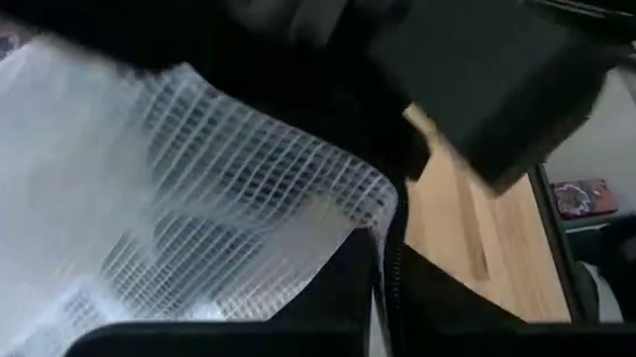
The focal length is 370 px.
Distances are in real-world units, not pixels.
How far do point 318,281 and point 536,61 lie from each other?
68 mm

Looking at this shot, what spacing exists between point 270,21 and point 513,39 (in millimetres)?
63

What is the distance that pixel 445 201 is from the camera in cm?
29.3

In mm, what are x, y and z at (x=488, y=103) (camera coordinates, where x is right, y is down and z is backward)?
(40, -18, -85)

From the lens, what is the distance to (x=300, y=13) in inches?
4.07

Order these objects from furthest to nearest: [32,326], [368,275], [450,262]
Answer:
[450,262], [32,326], [368,275]

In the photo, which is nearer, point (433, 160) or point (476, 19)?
point (476, 19)

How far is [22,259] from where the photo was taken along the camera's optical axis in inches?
8.07

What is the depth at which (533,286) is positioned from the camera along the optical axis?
271 millimetres

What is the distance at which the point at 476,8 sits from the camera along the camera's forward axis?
3.40 inches

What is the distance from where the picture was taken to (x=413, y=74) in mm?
93

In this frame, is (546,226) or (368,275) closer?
(368,275)

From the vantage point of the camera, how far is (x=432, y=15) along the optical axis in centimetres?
9.1

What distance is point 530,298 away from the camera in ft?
0.875

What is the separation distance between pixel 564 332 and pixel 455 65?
71 millimetres

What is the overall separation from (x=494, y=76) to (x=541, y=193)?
0.936ft

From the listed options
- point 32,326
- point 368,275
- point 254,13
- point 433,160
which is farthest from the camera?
point 433,160

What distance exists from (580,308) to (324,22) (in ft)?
0.998

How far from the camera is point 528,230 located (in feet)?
0.969

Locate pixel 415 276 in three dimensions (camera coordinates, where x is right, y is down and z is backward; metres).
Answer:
(0.019, 0.020, -0.073)

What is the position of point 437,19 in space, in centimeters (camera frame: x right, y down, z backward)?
(3.0, -4.0, -9.0)

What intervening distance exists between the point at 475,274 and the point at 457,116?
0.215 meters

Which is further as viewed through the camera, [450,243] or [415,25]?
[450,243]
